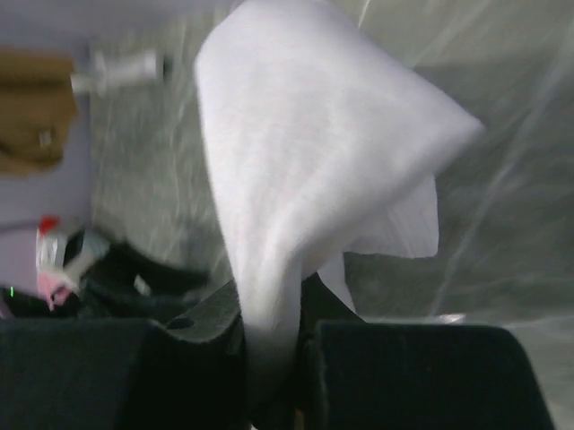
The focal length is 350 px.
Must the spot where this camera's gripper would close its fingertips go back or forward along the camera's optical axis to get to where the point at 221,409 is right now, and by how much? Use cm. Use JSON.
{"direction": "back", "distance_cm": 9.3}

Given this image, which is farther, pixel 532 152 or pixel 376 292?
pixel 376 292

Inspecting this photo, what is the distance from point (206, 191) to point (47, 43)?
17.02 inches

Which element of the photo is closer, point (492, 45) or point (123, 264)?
point (492, 45)

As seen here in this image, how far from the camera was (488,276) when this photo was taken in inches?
9.22

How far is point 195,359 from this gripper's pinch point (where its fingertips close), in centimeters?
10.7

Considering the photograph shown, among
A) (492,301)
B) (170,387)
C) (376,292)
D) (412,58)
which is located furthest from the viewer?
(376,292)

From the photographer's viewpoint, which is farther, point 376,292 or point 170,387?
point 376,292

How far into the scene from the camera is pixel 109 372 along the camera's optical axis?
0.031 m

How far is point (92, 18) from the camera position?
20.52 inches

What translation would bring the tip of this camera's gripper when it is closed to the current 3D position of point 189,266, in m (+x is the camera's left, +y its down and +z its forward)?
(0.140, 0.056, 0.340)

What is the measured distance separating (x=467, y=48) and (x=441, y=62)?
0.69 inches

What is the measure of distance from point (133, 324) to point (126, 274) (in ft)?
1.466

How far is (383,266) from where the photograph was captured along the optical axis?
11.28 inches

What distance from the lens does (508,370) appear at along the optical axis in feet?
0.104

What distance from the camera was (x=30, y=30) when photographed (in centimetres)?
57.5

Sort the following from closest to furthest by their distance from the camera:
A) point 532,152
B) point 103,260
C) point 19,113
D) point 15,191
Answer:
point 532,152, point 103,260, point 19,113, point 15,191

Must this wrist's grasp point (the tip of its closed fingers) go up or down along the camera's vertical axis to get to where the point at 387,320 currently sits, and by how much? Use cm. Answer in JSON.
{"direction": "down", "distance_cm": 6.9}

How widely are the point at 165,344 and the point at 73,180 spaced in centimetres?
84.7

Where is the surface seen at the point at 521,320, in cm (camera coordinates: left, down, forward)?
(-14.6, 6.9, 22.3)

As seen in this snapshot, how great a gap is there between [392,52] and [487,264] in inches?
6.64

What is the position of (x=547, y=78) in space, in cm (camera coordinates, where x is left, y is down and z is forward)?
(-14.8, -7.9, 20.3)

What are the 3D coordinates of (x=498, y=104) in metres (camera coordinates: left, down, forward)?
(-0.130, -0.069, 0.222)

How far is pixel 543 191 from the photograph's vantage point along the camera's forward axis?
210mm

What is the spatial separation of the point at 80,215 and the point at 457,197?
30.62 inches

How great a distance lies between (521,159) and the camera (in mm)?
216

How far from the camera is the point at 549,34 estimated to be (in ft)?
0.661
